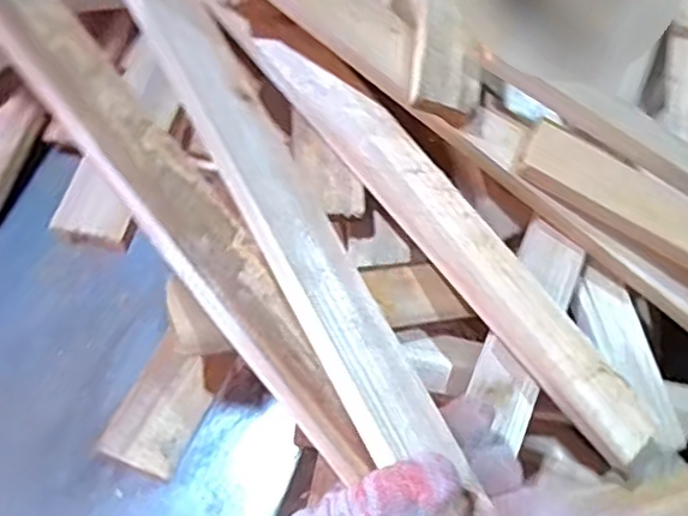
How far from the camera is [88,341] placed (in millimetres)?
672

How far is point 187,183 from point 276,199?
0.153 ft

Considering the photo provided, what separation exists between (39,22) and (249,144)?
0.402ft

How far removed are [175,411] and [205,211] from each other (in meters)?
0.110

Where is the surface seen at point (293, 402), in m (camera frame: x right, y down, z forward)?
(-0.022, 0.070, 0.349)

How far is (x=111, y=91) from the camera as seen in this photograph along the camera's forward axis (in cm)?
42.1

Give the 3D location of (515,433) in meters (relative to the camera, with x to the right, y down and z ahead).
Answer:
(0.103, 0.105, 0.405)

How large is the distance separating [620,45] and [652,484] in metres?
0.314

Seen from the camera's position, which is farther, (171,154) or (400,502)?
(171,154)

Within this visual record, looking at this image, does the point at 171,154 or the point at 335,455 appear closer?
the point at 335,455

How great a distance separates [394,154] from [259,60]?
102 millimetres

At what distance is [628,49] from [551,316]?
225 millimetres

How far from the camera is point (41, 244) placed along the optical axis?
2.374 ft

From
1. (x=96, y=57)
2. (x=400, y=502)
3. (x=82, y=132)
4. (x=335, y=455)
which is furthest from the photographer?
(x=96, y=57)

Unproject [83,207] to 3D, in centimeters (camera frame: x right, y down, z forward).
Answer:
(-14.2, -2.7, 44.0)

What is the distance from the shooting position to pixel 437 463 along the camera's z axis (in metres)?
0.307

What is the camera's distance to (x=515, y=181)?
434 mm

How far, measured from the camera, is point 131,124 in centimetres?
41.2

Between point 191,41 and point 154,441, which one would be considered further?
point 191,41

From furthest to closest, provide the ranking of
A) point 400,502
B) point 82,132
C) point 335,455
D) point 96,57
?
1. point 96,57
2. point 82,132
3. point 335,455
4. point 400,502

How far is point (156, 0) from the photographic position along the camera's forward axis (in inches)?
17.86

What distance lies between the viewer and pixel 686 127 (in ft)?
1.755

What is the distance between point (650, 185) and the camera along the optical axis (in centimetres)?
44.8
